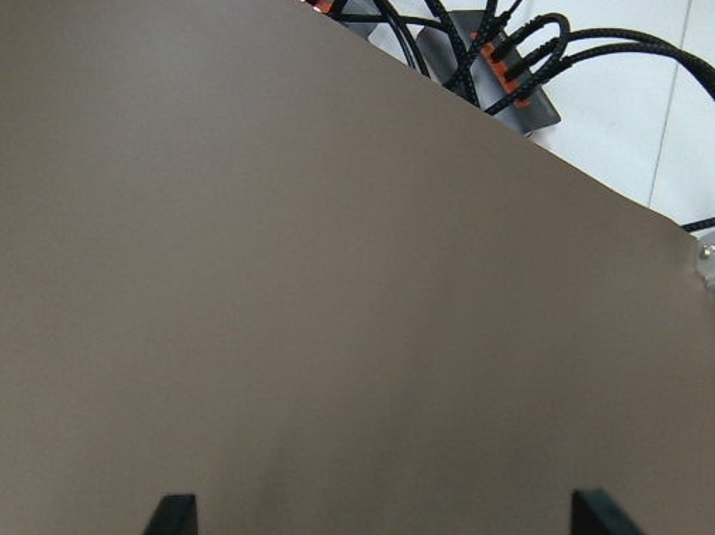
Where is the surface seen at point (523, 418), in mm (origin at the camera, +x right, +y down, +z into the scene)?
(73, 66, 292)

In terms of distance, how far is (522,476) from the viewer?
11.06 inches

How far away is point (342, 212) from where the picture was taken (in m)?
0.291

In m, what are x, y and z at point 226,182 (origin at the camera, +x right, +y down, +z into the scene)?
(-0.055, -0.036, 0.275)

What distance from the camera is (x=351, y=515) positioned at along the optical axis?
247 mm

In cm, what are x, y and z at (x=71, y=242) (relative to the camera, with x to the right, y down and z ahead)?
(-10.7, -1.0, 24.3)

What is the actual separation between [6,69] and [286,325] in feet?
0.491

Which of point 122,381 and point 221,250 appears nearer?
point 122,381

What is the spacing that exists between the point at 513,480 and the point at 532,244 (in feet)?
0.370

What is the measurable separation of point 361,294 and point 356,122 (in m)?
0.084

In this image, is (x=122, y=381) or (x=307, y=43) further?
(x=307, y=43)

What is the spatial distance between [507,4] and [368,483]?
37.2 cm

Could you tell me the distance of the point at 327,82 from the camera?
12.16 inches

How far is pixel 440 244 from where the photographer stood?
1.002 ft

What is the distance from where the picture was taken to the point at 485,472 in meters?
0.275

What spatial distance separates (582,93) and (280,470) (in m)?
0.370

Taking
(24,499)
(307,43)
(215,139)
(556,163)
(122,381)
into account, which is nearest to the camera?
(24,499)

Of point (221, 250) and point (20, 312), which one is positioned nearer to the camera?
point (20, 312)

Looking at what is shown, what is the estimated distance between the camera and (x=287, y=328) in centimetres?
26.4

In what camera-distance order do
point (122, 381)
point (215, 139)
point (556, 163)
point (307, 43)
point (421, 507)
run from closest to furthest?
point (122, 381) < point (421, 507) < point (215, 139) < point (307, 43) < point (556, 163)

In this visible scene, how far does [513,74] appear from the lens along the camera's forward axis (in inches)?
16.29

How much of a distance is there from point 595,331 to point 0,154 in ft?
0.893

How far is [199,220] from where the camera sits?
265 mm
